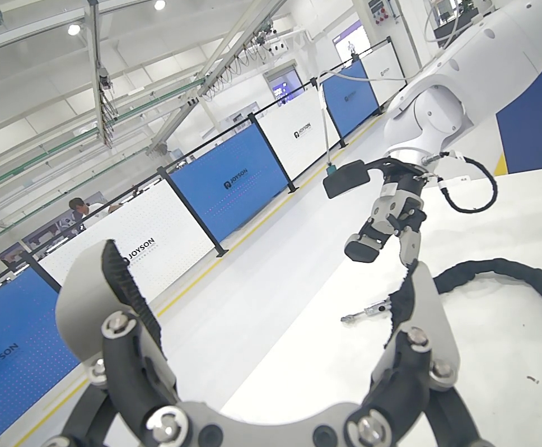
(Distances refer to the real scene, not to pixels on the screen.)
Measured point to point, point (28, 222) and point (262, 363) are 6.2 m apart.
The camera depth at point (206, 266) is 3.1 m.
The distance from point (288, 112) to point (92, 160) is 4.3 m.
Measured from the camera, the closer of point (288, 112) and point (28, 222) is point (288, 112).
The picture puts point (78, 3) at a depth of 3.5 m.
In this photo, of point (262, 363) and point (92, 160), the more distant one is point (92, 160).
